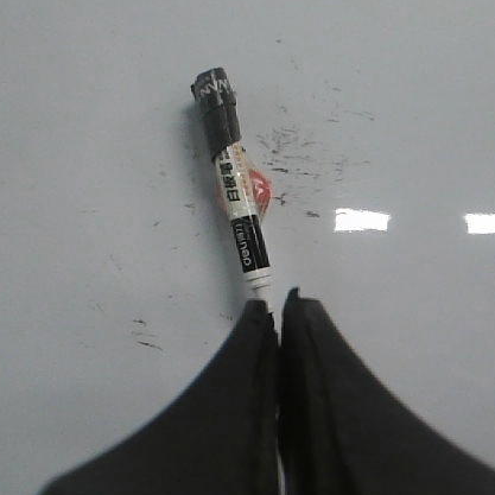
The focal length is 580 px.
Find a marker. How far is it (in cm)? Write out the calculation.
Location: (211, 91)
Opposite edges: (207, 71), (270, 297)
Size in the image = sqrt((270 - 207)^2 + (297 - 71)^2) = 235 px
Real size ≈ 12.5 cm
Depth = focal length * real size / size in the image = 580 * 12.5 / 235 = 30.9 cm
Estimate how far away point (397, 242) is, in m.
0.325
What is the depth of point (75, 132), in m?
0.328
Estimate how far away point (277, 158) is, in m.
0.326
